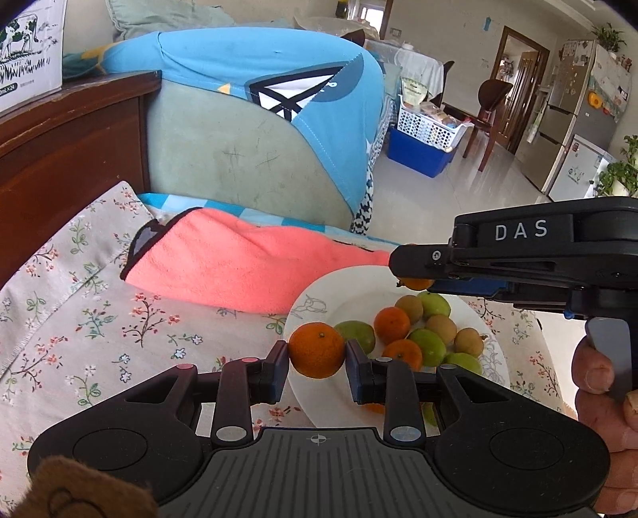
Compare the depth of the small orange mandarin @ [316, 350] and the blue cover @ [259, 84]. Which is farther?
the blue cover
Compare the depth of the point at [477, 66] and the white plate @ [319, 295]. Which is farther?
the point at [477, 66]
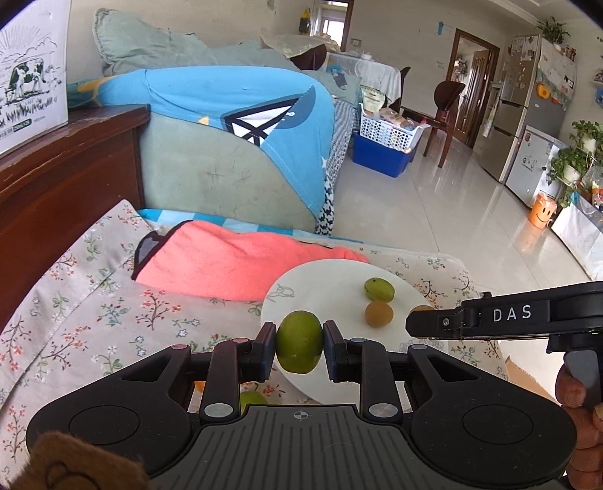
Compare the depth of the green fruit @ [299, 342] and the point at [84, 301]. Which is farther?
the point at [84, 301]
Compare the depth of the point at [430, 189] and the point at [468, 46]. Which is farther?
the point at [468, 46]
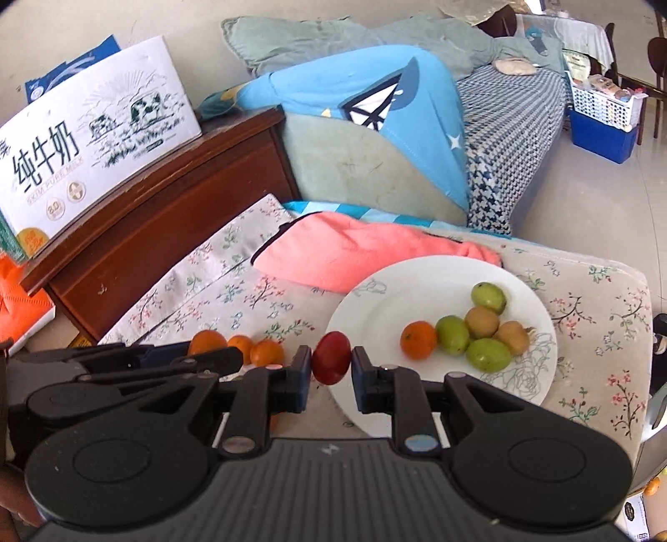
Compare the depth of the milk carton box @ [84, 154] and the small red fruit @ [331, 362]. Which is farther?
the milk carton box
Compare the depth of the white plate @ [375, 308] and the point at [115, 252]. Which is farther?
the point at [115, 252]
